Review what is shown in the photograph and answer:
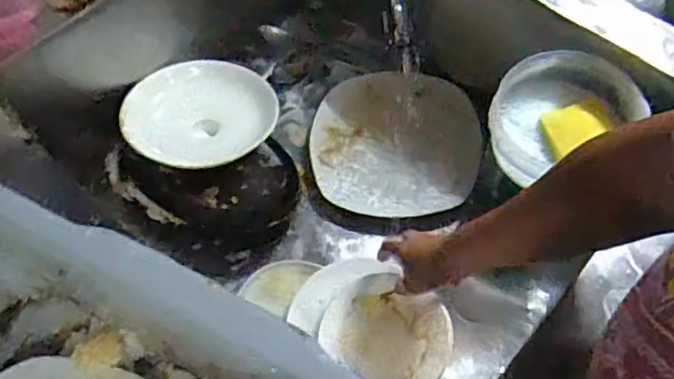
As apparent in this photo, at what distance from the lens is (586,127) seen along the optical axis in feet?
2.328

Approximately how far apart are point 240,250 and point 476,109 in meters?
0.403

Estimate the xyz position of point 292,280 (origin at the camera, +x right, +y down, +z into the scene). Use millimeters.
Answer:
(-58, 120, 814)

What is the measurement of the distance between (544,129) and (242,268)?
429 mm

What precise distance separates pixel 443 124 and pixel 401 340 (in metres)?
0.342

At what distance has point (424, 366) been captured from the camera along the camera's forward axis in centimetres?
69.5

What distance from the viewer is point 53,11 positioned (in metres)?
0.729

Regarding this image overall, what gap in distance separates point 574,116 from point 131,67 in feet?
2.139

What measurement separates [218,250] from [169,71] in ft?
0.827

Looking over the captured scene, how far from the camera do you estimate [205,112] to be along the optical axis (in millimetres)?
842

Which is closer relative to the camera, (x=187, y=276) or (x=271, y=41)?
(x=187, y=276)

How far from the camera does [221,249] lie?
0.825 metres

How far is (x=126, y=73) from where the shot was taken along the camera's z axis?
3.165 feet

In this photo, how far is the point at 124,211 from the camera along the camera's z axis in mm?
871

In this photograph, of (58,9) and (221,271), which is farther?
(221,271)

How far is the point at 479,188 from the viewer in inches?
32.36

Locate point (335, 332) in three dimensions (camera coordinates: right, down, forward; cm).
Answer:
(-0.1, 17.2, 73.7)

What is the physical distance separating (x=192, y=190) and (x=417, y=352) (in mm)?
351

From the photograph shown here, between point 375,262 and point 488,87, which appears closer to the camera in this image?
point 375,262

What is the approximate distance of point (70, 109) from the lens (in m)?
0.867

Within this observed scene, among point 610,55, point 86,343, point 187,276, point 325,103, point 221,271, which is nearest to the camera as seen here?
point 187,276

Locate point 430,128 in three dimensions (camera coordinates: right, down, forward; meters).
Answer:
(0.140, -0.090, 0.903)

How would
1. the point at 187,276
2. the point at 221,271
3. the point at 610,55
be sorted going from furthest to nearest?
the point at 221,271 > the point at 610,55 > the point at 187,276
